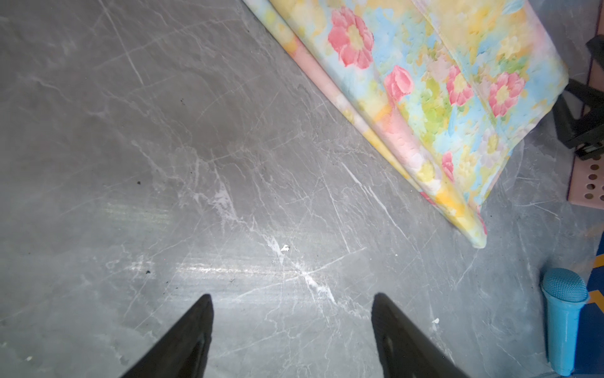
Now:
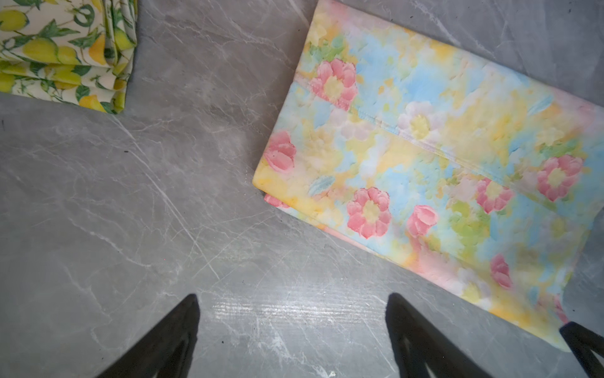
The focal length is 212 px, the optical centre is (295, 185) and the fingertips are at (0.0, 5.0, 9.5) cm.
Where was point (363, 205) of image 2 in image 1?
[349, 25]
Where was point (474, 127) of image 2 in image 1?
[459, 10]
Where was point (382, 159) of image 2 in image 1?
out of view
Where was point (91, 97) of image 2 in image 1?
out of view
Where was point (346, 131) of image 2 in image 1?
out of view
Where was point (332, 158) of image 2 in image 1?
out of view
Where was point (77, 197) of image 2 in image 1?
out of view
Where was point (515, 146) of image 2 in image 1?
[483, 48]
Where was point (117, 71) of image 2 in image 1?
out of view
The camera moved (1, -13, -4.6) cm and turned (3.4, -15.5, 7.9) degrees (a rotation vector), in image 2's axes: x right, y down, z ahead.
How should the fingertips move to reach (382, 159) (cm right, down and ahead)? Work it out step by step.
Same point in image 1: out of view, so can't triangulate
Estimated depth ≈ 20.9 cm
Right of the camera = (x - centre x) * depth / focal length = (382 - 295) * 20.9 / 212 = 8.6 cm
Down from the camera = (y - centre y) * depth / focal length = (159 - 185) * 20.9 / 212 = -2.6 cm
From the fingertips = (right, down, depth) - fingertips = (8.6, -2.6, 20.9) - (0.0, 5.0, 9.5) = (8.6, -7.6, 11.4) cm
Between the fingers? no
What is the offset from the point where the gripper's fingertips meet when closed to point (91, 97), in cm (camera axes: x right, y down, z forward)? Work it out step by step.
Same point in image 1: out of view, so can't triangulate
Estimated depth ≈ 18.0 cm
Right of the camera ≈ -17.4 cm
Down from the camera ≈ -7.0 cm
From the fingertips = (right, down, depth) - fingertips = (-17.4, -7.0, 18.0) - (0.0, 5.0, 9.5) = (-17.4, -12.0, 8.5) cm
Between the fingers? no
